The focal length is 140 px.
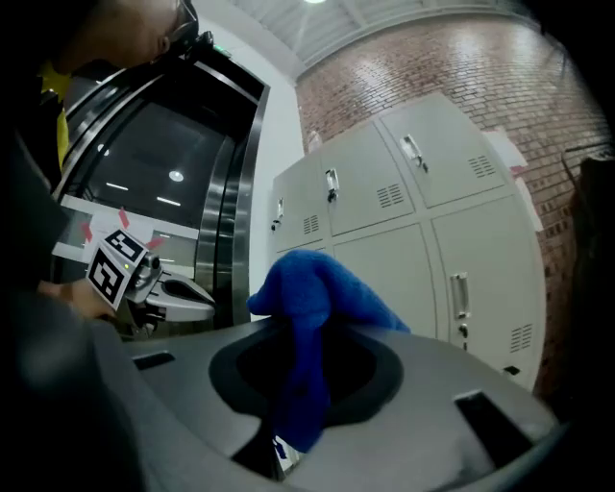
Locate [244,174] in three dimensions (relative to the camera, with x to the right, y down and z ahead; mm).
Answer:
(-323, -359, 663)

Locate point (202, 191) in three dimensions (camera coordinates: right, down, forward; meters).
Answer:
(-0.590, -0.296, 0.679)

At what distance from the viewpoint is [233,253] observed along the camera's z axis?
541 mm

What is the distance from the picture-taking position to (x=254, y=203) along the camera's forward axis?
0.69 meters

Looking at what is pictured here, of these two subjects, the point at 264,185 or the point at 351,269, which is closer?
the point at 351,269

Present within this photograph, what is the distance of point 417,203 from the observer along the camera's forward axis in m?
0.33

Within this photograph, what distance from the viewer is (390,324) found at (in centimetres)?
8.2

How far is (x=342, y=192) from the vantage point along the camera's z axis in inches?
19.11

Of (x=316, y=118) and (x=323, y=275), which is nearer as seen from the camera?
(x=323, y=275)

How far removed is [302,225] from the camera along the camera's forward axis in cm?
57.6

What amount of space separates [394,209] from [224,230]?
2.297 feet

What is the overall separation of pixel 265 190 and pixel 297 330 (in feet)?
2.67

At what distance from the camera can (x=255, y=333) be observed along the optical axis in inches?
2.69

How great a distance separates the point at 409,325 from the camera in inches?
11.50

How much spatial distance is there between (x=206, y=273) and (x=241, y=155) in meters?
0.68

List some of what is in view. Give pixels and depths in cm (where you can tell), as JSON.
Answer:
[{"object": "blue cloth", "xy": [312, 289], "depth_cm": 9.0}, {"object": "brick wall", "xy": [432, 67]}]

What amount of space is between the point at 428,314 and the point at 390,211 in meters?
0.29

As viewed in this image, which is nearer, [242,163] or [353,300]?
[353,300]
